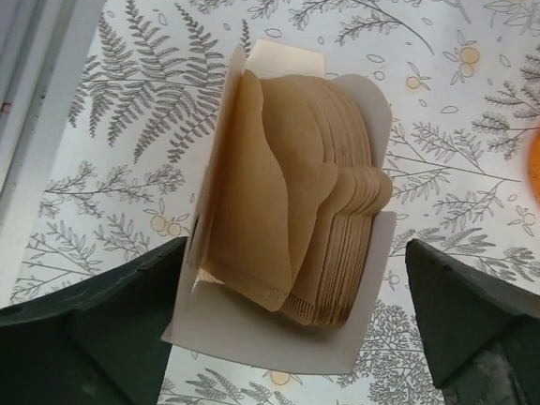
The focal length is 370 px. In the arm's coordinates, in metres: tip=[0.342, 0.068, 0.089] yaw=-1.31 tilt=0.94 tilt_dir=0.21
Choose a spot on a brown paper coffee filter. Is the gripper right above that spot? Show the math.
Brown paper coffee filter: at (248, 253)
Spot straight below the gripper: (296, 247)
Offset right in the image: about -0.018 m
Offset up in the image: about 0.000 m
Image right, in the arm's axes = (cos(yaw), sin(yaw)) = (cos(-1.31), sin(-1.31)) = (0.258, -0.966)
Image up, in the arm's axes = (-sin(yaw), cos(yaw)) = (0.966, 0.258)
Move = offset right * image right + offset up * image up = -0.018 * (0.258, -0.966) + 0.000 * (0.966, 0.258) = (-0.005, 0.017) m
Goal = tip + move = (0.342, 0.068) + (-0.005, 0.017) = (0.337, 0.085) m
Length of the move = sqrt((-0.005)^2 + 0.017^2) = 0.018 m
Lined up (within 0.02 m)? 0.018 < 0.02, so yes
